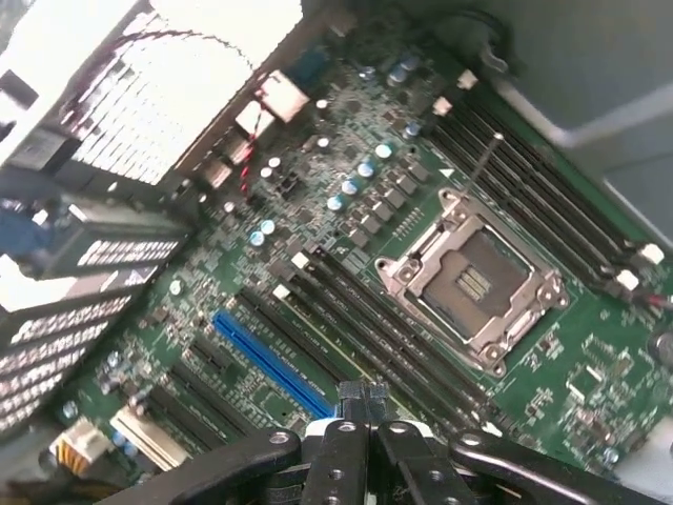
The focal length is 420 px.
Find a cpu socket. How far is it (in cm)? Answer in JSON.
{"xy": [470, 281], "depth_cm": 24.7}
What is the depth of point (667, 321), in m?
0.249
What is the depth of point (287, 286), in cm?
24.6
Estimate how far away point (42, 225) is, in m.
0.133
